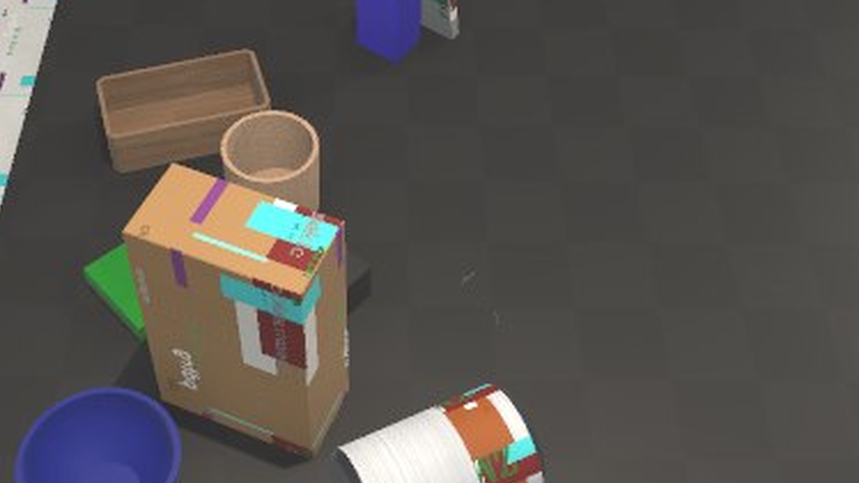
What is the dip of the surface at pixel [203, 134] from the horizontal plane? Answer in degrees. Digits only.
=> 90
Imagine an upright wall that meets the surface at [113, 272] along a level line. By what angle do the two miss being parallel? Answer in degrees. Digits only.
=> 90
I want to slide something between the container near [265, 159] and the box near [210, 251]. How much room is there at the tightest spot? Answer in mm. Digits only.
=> 90
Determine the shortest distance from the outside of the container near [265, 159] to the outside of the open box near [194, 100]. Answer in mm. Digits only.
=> 28
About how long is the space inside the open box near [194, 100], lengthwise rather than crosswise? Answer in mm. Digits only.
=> 117
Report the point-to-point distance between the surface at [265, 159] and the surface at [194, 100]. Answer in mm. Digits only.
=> 99
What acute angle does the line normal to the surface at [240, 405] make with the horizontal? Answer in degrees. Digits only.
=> 0
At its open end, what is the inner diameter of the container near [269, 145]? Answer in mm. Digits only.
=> 61
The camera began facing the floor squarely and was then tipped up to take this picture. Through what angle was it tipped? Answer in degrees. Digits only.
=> 38
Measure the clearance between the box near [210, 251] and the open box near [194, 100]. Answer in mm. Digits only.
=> 162
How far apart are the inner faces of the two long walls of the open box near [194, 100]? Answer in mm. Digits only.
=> 60
